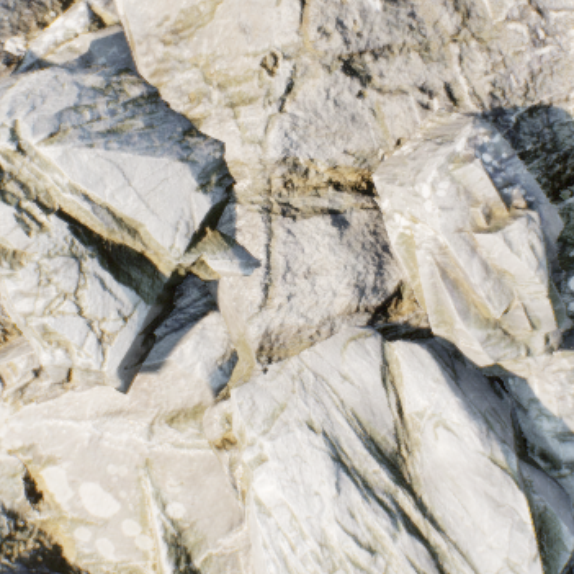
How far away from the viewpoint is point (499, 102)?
9.06 m

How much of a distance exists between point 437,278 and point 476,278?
668 mm

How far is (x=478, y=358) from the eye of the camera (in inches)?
362

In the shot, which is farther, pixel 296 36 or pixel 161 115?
pixel 161 115

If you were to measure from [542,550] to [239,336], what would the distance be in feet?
19.4

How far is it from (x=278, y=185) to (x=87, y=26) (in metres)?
5.38

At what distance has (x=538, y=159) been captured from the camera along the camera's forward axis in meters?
9.25

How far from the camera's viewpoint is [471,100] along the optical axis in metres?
9.04

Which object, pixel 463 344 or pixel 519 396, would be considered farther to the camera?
pixel 519 396

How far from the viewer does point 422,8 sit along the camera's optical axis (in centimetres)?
879

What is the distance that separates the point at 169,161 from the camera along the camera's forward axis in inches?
354

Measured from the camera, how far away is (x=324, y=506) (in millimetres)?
9124

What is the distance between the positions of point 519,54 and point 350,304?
548cm

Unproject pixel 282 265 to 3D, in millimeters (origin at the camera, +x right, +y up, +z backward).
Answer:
(-76, 447, -9456)

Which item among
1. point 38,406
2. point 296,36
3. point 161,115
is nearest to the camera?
point 296,36

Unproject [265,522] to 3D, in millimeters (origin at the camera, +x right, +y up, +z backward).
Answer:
(-335, -3792, -9442)

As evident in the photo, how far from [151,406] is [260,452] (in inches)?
90.8

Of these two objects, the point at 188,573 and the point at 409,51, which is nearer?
the point at 409,51

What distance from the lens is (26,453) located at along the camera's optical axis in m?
10.6

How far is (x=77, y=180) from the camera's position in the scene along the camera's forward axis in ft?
29.3

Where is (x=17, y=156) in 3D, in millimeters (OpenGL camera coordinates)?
(-4656, 2307, -8891)

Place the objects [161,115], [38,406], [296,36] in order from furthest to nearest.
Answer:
[38,406] → [161,115] → [296,36]

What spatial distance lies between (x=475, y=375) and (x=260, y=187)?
515cm
